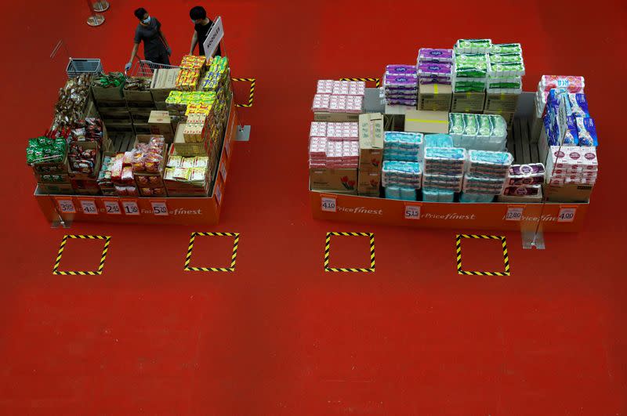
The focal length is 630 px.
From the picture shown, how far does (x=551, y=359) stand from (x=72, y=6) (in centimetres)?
1428

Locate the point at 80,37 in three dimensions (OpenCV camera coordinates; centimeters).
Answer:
(-579, -422, 1552)

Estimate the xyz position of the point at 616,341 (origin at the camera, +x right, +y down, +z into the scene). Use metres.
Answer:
(4.68, 2.06, 9.67)

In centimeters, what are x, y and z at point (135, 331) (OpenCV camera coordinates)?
(-286, 200, 1009)

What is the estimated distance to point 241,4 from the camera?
16.3m

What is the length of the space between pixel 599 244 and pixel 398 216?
350 centimetres

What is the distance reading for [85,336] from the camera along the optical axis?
10.1 meters

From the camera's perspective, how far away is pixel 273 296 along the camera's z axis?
10469 mm

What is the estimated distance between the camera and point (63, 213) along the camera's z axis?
1153 cm

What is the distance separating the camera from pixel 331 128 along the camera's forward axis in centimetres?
1088

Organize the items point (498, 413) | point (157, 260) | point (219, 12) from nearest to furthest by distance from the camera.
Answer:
point (498, 413), point (157, 260), point (219, 12)

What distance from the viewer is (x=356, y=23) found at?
15.6 m

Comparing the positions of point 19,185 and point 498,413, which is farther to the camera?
point 19,185

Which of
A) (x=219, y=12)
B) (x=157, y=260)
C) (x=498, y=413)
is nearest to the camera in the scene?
(x=498, y=413)

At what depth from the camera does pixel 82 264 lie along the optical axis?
11.1 metres

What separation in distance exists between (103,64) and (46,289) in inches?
246

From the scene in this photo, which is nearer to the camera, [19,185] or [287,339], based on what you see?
[287,339]

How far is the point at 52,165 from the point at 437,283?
22.6 feet

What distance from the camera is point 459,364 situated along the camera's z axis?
953 cm

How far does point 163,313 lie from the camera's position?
10305 mm

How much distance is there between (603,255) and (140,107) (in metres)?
8.83

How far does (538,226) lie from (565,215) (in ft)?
1.63
